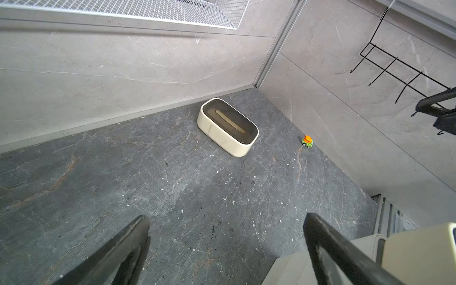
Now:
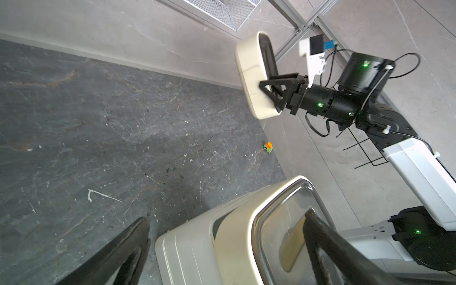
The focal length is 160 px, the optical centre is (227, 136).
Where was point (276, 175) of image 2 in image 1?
[328, 171]
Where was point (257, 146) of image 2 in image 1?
[295, 146]
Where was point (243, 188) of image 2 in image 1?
[302, 207]
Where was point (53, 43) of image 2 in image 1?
[42, 134]
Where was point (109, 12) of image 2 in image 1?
[87, 73]
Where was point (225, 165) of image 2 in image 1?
[271, 188]
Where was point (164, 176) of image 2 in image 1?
[212, 239]
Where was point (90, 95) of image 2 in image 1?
[99, 177]
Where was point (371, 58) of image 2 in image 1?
moved
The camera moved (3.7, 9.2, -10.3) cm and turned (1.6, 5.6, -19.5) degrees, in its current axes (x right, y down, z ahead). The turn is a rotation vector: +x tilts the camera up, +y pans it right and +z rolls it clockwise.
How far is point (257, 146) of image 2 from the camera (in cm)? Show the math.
In image 1: (295, 146)
Lens distortion: small
Corrected for the turn = (295, 146) rotated by (-1.6, -5.6, 19.5) degrees = (270, 169)
Shift in y = 169 - 146 = 23 px
Pixels from centre = 169 - 136 = 33 px
Depth = (focal length * move down - pixels from centre * move ahead) / shift = (160 * 9.2 - 33 * (-10.3)) / 23 = (1472 - (-339.9)) / 23 = 1811.9 / 23 = 78.8 cm
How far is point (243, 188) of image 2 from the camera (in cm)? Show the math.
In image 1: (302, 207)
Lens distortion: small
Corrected for the turn = (302, 207) rotated by (-1.6, -5.6, 19.5) degrees = (257, 228)
Shift in y = 228 - 188 = 40 px
Pixels from centre = 228 - 136 = 92 px
Depth = (focal length * move down - pixels from centre * move ahead) / shift = (160 * 9.2 - 92 * (-10.3)) / 40 = (1472 - (-947.6)) / 40 = 2419.6 / 40 = 60.5 cm
